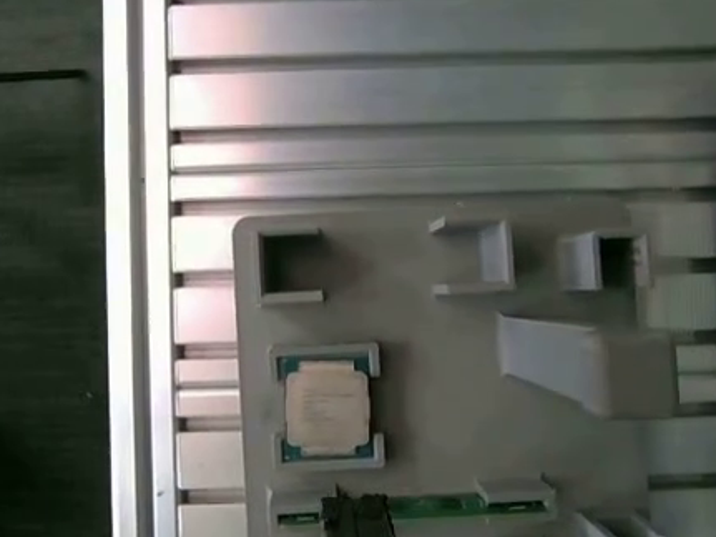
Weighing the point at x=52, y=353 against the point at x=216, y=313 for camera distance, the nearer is the point at x=216, y=313.
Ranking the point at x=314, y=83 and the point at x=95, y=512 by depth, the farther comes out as the point at x=95, y=512.
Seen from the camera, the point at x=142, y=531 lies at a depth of 35.3 centimetres.
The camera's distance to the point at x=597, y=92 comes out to 37.5 centimetres.
